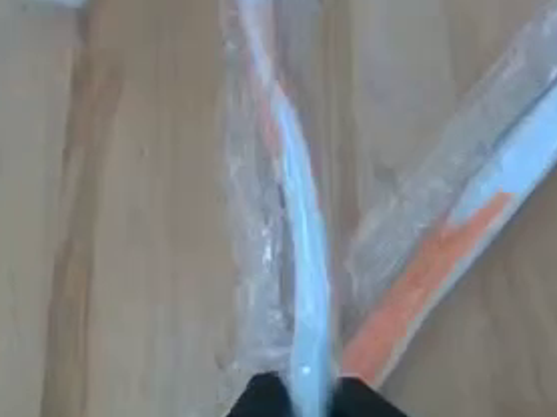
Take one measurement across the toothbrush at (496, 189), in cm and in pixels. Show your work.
Actual span ≈ 1.1 cm
Edge pixels: (477, 174), (517, 207)
Span in the image = √((517 − 477)² + (207 − 174)²) = 52 px
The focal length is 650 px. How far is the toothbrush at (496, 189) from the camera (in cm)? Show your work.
Distance = focal length × actual span / span in the image = 650 × 1.1 / 52 = 13.8 cm
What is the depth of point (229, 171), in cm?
14.9
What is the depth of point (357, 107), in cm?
15.0
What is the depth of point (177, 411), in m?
0.13
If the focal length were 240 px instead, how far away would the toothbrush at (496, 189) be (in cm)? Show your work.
Distance = focal length × actual span / span in the image = 240 × 1.1 / 52 = 5.1 cm
